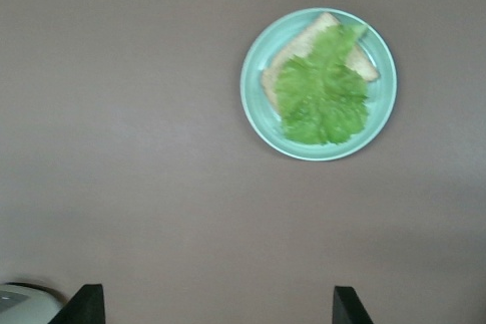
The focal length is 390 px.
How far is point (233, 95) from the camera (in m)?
0.552
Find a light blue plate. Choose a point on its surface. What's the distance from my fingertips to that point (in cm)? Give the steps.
Where the fingertips would meet: at (218, 309), depth ≈ 16.4 cm
Light blue plate: at (263, 117), depth ≈ 53.2 cm
Forward = object depth − fingertip depth = 53.2 − 16.4 = 36.8 cm
Right of the fingertips ≈ 3.8 cm
Down from the fingertips ≈ -12.4 cm
Total distance = √(forward² + right² + down²) = √(36.8² + 3.8² + (-12.4)²) = 39.0 cm
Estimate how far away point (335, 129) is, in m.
0.511
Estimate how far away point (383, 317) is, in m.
0.520
